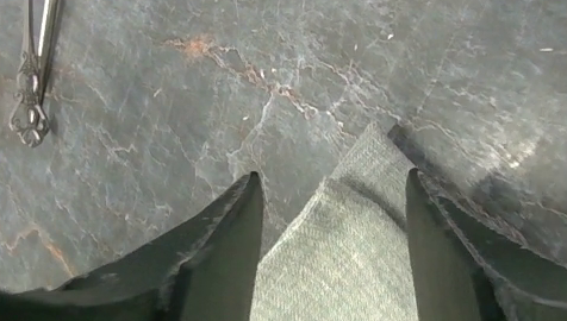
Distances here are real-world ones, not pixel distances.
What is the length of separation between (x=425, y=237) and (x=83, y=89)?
0.923ft

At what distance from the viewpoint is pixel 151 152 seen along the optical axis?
0.938 ft

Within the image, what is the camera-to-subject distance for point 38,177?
374 millimetres

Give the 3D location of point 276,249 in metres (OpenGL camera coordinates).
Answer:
(-0.002, -0.034, -0.202)

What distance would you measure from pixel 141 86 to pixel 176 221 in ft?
0.265

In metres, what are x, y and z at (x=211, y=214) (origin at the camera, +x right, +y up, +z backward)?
(-0.015, -0.011, -0.112)

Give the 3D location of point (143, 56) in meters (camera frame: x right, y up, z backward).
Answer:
(-0.077, 0.059, -0.295)

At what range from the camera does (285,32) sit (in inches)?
8.78

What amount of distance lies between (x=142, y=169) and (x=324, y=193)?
0.461 ft

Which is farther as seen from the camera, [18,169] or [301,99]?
[18,169]

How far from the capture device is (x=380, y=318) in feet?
0.589

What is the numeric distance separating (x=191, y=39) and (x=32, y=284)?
0.717 ft

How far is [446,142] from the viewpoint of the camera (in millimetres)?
172

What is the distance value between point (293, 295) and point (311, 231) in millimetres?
28

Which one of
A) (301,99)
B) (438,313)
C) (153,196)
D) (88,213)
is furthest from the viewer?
(88,213)

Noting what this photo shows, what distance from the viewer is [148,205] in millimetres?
287

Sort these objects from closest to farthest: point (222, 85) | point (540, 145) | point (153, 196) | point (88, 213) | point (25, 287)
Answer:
point (540, 145) → point (222, 85) → point (153, 196) → point (88, 213) → point (25, 287)

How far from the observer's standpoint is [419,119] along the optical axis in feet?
0.585

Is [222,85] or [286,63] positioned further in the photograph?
[222,85]

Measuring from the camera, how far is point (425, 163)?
17.7 centimetres

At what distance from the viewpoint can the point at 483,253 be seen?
8.6cm

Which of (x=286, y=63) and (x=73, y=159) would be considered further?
(x=73, y=159)

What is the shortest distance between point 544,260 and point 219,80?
0.630 ft
